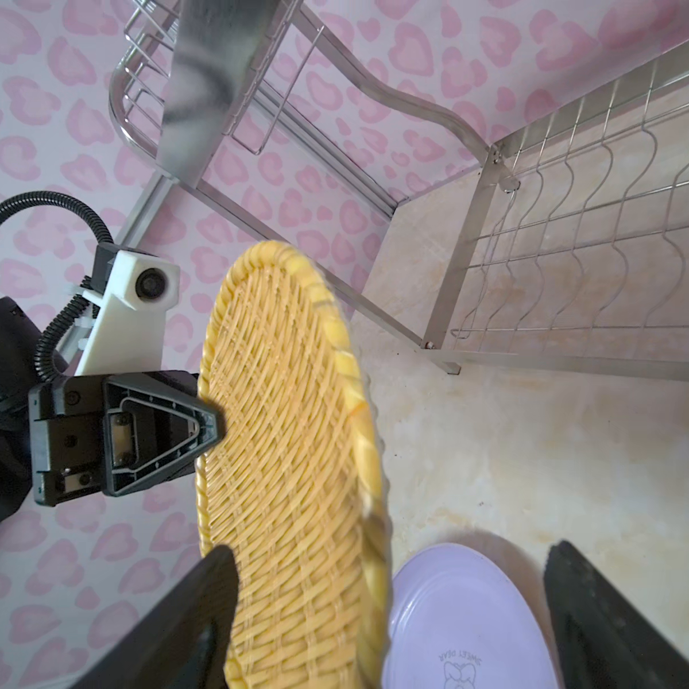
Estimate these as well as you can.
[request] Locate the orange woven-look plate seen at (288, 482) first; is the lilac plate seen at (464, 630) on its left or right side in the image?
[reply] right
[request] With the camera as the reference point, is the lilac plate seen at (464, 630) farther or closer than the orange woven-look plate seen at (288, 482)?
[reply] farther
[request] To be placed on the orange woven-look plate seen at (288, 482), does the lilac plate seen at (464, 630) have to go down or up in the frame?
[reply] up
